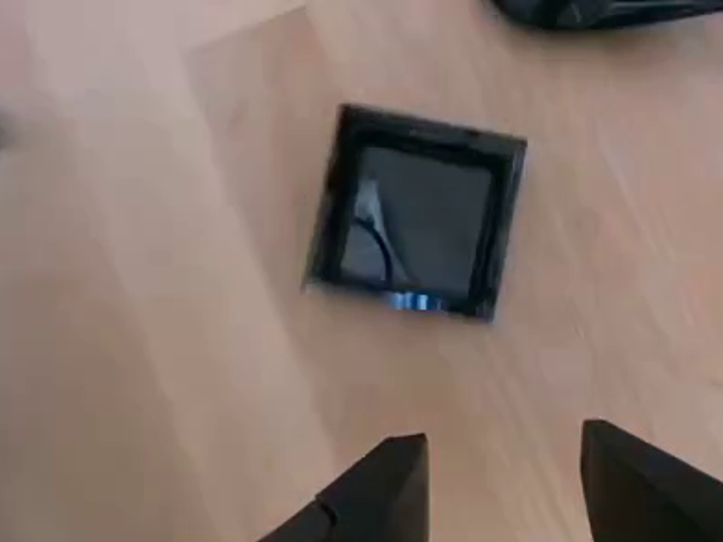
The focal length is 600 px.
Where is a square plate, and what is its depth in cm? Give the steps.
Location: (415, 214)
Edge pixels: (397, 306), (435, 121)
Apparent size = √((435 - 397)² + (306 - 121)²) = 189 px
True size ≈ 6.4 cm
Depth = focal length × true size / apparent size = 600 × 6.4 / 189 = 20.3 cm
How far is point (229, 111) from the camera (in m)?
0.213
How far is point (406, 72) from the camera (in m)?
0.215
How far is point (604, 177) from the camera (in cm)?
21.5
